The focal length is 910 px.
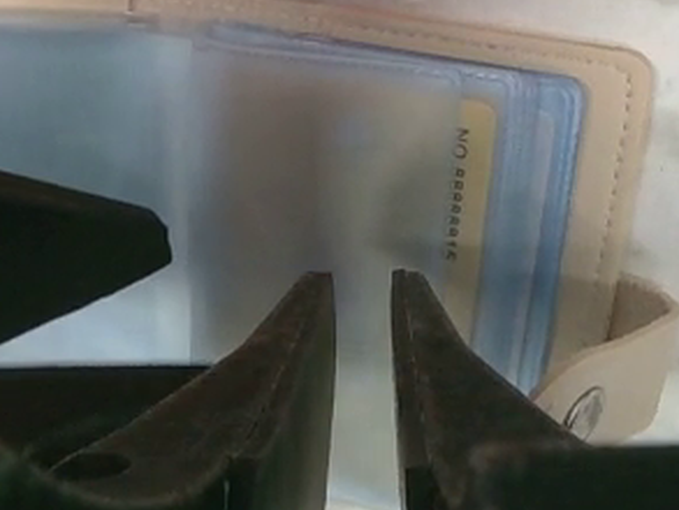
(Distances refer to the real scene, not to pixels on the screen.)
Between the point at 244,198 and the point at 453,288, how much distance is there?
0.047m

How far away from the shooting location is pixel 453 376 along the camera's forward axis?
97 mm

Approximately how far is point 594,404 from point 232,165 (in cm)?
8.5

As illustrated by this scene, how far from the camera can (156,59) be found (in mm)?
187

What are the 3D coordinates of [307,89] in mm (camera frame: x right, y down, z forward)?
(-6, -32, 175)

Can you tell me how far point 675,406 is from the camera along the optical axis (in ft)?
0.553

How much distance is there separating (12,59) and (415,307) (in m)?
0.125

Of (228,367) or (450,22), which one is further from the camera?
(450,22)

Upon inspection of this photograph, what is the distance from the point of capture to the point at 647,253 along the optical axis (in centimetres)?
16.0

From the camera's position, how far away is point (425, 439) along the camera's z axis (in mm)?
82

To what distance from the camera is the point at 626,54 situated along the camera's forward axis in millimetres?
149

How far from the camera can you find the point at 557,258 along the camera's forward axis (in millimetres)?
167

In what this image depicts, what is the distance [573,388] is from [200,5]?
0.334 ft

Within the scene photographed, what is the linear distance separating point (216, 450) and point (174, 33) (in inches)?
4.78

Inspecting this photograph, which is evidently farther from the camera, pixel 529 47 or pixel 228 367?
pixel 529 47

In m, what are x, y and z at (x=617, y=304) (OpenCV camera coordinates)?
(0.051, 0.009, 0.165)

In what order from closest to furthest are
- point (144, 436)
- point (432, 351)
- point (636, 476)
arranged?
1. point (636, 476)
2. point (144, 436)
3. point (432, 351)

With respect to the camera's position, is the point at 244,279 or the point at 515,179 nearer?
the point at 515,179

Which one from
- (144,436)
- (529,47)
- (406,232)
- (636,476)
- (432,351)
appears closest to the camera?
(636,476)

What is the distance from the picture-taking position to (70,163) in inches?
8.06

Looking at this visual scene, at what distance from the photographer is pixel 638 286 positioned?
0.162 m

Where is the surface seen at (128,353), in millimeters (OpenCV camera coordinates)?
(-48, 22, 217)

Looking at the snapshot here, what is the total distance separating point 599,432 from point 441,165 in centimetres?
5.7
